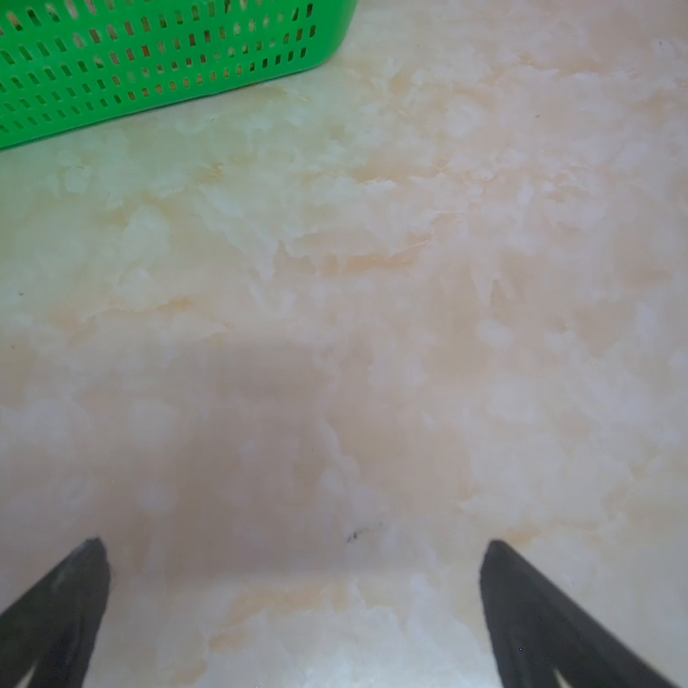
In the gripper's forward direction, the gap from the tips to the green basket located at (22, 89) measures 14.5 centimeters.
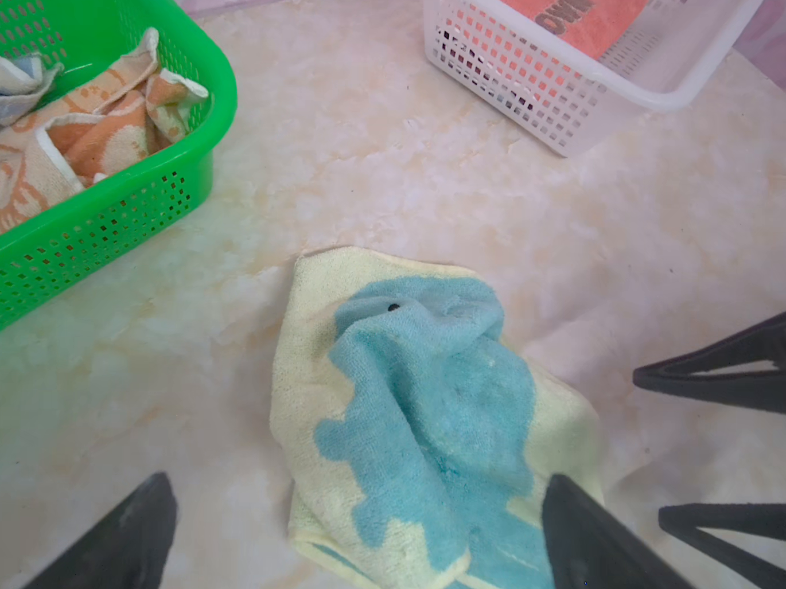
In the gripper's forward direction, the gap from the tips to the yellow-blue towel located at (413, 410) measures 11.1 centimeters.
